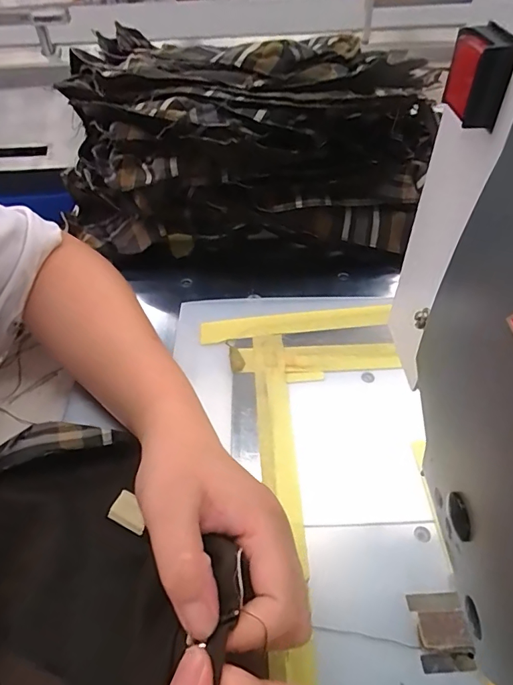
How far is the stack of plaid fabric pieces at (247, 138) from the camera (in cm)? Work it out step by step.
Endpoints: (57, 87), (435, 87)
True size: about 36.3 cm
Apparent size = 435 - 57 = 378 px
Focal length: about 440 px
Depth = focal length * true size / apparent size = 440 * 36.3 / 378 = 42.3 cm
